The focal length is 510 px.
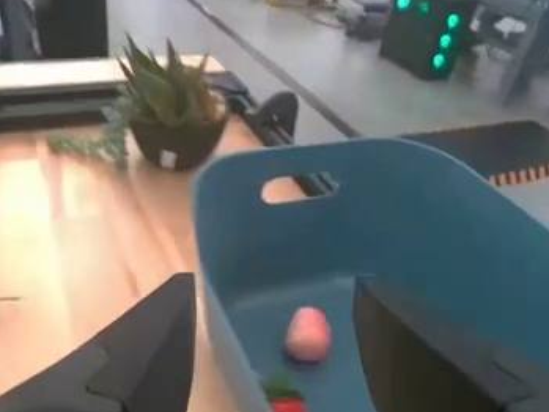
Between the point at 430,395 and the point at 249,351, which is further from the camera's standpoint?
the point at 249,351

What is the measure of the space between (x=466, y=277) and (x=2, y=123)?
1.530 feet

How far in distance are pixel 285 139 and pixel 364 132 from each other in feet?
7.00

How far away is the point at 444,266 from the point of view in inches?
14.27

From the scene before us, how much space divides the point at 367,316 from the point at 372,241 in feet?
0.99

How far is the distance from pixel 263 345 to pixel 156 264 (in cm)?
11.1

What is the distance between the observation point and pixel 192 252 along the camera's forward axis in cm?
41.5

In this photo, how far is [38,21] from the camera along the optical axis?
7.432ft

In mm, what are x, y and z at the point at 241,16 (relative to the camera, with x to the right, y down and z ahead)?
(-261, -1448, 3933)

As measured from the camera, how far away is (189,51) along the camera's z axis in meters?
3.21

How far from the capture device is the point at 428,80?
3348 mm

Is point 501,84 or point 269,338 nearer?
point 269,338

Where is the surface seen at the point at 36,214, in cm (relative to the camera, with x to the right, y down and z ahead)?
(-20.5, 0.7, 42.1)

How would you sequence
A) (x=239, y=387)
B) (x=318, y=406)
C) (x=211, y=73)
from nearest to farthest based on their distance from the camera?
(x=239, y=387) < (x=318, y=406) < (x=211, y=73)

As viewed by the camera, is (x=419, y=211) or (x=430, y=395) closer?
(x=430, y=395)

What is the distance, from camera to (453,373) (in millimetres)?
72

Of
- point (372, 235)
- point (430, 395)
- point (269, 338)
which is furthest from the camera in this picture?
point (372, 235)

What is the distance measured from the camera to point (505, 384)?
0.221 ft

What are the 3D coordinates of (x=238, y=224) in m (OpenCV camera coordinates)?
(-0.025, 0.012, 0.338)

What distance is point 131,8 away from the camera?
12.176 ft

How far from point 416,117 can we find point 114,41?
186.8 cm

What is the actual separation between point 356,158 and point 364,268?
95 mm

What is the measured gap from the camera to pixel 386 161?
0.37 meters
